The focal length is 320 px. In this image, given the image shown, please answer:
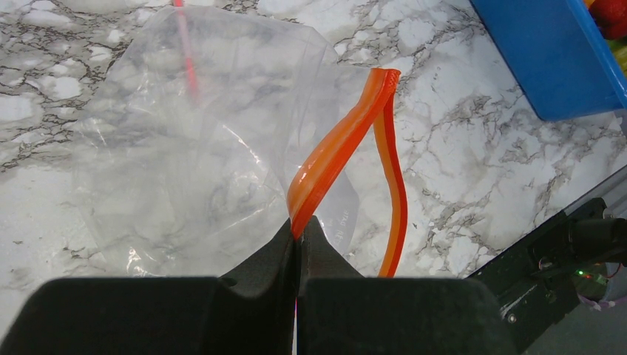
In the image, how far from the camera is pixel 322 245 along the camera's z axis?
104mm

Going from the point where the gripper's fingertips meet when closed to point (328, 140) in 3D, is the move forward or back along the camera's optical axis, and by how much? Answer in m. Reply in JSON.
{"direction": "back", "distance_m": 0.029}

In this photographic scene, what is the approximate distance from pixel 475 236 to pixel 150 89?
42.9cm

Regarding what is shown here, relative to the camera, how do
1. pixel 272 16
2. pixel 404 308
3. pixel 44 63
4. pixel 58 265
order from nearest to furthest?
pixel 404 308 < pixel 58 265 < pixel 44 63 < pixel 272 16

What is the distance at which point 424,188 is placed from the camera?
41.2 cm

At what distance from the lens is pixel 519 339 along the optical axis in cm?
42.1

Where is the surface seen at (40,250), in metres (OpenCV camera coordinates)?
(-0.229, 0.057, 0.263)

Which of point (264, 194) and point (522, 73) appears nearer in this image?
point (264, 194)

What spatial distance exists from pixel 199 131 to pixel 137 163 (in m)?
0.065

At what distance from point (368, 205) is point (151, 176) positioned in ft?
0.767

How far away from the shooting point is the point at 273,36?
370mm

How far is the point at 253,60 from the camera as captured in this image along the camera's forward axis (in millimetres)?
358

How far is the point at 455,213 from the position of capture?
16.66 inches

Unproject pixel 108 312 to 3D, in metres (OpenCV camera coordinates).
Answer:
(-0.021, 0.013, 0.032)

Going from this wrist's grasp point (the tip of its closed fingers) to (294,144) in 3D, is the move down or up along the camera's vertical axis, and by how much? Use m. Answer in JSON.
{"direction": "up", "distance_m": 0.059}

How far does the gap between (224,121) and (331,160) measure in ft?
0.820

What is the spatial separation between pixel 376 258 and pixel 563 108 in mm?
369

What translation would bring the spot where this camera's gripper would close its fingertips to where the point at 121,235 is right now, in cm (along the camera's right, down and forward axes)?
(-16.8, 3.0, 13.6)

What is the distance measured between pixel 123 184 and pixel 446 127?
396 mm

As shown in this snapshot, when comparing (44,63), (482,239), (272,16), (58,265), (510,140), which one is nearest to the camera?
(58,265)

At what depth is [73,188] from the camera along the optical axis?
0.914 ft

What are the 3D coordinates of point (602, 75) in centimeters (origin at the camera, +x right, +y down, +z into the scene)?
(36.0, -13.4, 39.9)

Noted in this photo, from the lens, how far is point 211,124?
330mm

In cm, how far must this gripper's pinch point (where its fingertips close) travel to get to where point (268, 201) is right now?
19.3

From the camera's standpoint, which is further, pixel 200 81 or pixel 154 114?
pixel 200 81

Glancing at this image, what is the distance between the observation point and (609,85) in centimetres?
39.9

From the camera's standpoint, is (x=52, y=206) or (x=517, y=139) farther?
(x=517, y=139)
